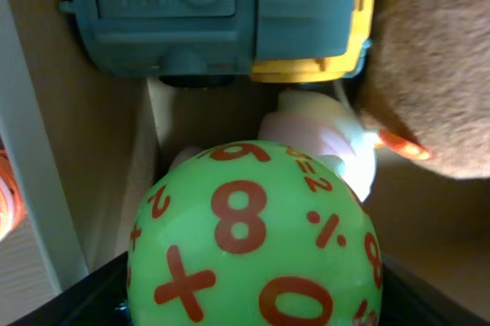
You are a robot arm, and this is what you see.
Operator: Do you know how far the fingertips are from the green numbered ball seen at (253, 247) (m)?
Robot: About 0.036 meters.
